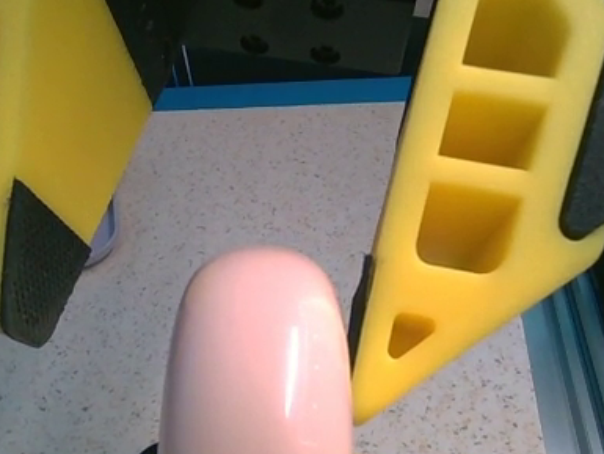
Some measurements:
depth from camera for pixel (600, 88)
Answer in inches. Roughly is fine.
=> About 3 in
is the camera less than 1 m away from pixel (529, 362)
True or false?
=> True
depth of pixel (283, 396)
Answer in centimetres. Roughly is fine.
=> About 6 cm
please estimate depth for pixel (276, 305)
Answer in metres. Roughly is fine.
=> About 0.06 m
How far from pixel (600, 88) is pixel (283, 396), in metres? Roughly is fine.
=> About 0.05 m
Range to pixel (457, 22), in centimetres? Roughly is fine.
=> About 7 cm
